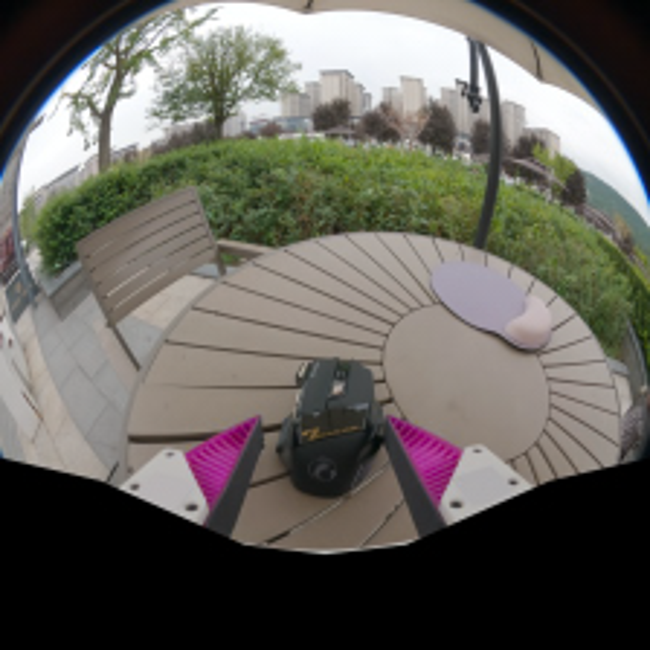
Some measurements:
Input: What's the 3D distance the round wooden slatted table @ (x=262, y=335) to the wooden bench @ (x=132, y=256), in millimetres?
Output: 637 millimetres
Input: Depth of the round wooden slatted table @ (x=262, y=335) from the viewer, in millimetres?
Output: 303 millimetres
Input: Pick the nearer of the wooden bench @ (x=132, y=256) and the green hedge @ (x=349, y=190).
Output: The wooden bench
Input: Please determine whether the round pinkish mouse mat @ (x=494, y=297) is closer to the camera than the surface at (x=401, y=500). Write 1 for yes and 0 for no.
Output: 0
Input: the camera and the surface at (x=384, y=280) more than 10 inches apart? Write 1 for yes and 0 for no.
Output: 1
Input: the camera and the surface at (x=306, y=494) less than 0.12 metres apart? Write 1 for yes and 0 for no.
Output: 0
